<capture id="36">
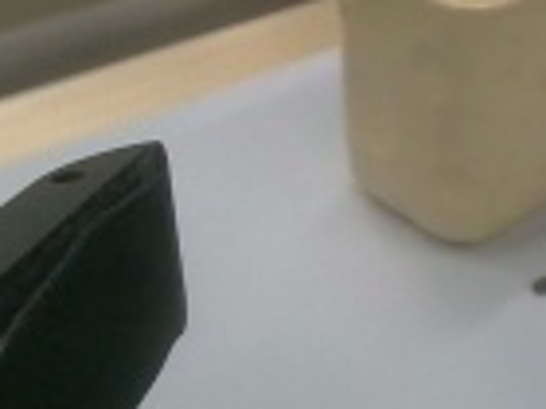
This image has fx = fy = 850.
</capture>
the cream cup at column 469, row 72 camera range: 11 in
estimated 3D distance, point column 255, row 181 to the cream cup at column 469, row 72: 5 in
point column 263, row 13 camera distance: 64 in
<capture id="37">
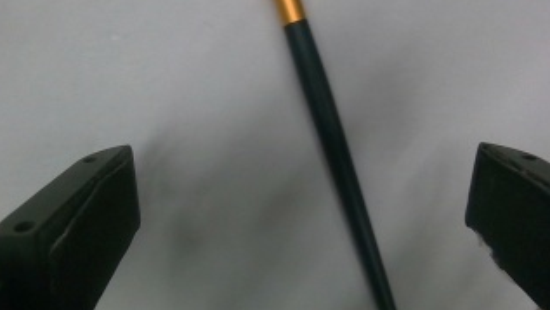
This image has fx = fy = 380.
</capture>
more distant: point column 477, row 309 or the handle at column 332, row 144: Point column 477, row 309
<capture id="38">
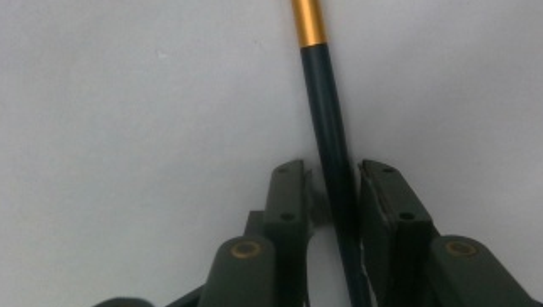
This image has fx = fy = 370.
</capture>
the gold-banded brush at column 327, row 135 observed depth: 4 in
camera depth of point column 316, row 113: 4 in
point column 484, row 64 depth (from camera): 4 in
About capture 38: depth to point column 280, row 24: 4 in
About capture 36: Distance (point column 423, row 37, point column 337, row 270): 4 in
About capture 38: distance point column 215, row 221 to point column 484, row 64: 4 in
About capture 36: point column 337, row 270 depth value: 13 in
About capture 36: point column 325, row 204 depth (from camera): 15 in
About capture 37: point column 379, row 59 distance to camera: 5 in
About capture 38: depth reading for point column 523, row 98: 4 in
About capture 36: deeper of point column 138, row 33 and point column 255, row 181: Point column 138, row 33
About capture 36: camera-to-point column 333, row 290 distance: 13 in
